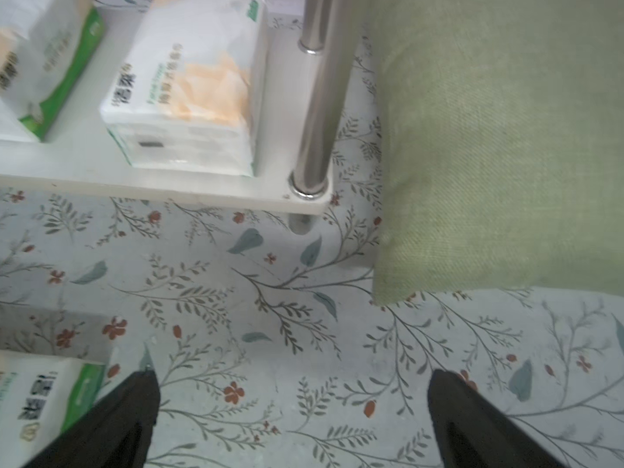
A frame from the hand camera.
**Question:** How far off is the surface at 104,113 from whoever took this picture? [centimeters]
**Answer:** Approximately 16.4cm.

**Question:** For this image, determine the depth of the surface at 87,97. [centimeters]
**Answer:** Roughly 23.4cm from the viewpoint.

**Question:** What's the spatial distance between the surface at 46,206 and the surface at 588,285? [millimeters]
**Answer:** It's about 441mm.

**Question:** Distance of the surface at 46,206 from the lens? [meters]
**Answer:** Depth: 0.257m.

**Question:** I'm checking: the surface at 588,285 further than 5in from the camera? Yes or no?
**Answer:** Yes.

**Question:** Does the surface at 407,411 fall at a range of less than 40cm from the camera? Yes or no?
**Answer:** Yes.

